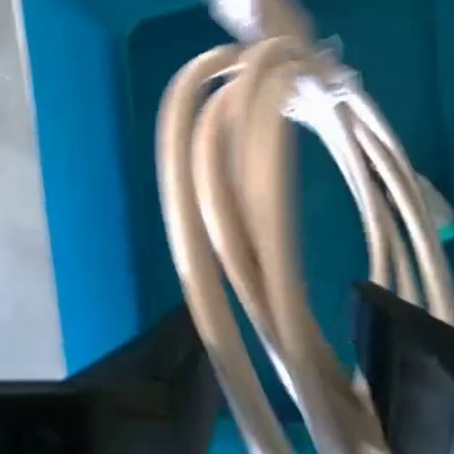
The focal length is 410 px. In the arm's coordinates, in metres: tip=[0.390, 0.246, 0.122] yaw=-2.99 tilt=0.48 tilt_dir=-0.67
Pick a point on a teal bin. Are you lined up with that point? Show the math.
Teal bin: pixel (425, 46)
Where the gripper would land: (298, 301)
Error right in the image ≈ 0.036 m
Error up in the image ≈ 0.106 m
Image right, in the arm's axes = (cos(yaw), sin(yaw)) = (cos(-2.99), sin(-2.99)) = (-0.989, -0.151)
Image up, in the arm's axes = (-sin(yaw), cos(yaw)) = (0.151, -0.989)
Move = error right × image right + error up × image up = 0.036 × (-0.989, -0.151) + 0.106 × (0.151, -0.989) = (-0.020, -0.110) m
Target = tip + move = (0.390, 0.246) + (-0.020, -0.110) = (0.370, 0.136) m
Distance to move = √((-0.020)² + (-0.110)²) = 0.112 m
Lined up (within 0.02 m)? 0.112 ≥ 0.02, so no
